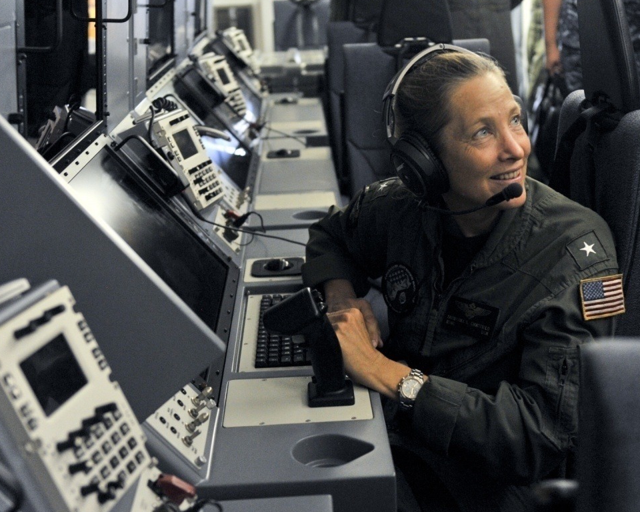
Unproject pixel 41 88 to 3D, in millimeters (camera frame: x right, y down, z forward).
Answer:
(-785, -473, 2154)

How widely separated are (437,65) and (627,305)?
56 centimetres

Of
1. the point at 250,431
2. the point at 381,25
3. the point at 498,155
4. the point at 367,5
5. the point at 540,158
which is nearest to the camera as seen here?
the point at 250,431

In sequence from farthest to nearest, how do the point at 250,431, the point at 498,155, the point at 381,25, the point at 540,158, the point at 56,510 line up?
the point at 540,158 → the point at 381,25 → the point at 498,155 → the point at 250,431 → the point at 56,510

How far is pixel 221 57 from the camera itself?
3.49 m

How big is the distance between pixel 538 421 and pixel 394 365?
0.24 m

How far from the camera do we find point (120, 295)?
0.86 metres

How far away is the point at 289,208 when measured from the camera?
2232 mm

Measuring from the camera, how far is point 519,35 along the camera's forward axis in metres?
6.69

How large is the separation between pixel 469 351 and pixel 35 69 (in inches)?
58.4

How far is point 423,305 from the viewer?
4.72ft

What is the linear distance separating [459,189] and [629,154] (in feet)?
0.98

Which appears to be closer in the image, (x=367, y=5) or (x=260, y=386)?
(x=260, y=386)

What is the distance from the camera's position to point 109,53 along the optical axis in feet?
5.84

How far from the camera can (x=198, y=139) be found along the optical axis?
2.01 m

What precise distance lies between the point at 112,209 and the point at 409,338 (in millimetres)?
615

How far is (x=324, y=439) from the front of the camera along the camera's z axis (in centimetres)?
111

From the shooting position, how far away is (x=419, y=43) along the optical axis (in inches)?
101

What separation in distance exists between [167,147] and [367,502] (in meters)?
1.15

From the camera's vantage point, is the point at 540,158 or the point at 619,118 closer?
the point at 619,118

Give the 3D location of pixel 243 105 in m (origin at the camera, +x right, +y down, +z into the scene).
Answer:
(-0.34, -0.66, 3.37)

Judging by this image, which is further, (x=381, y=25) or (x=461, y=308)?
(x=381, y=25)

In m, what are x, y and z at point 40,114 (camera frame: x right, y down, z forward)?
(-0.80, -0.41, 2.20)
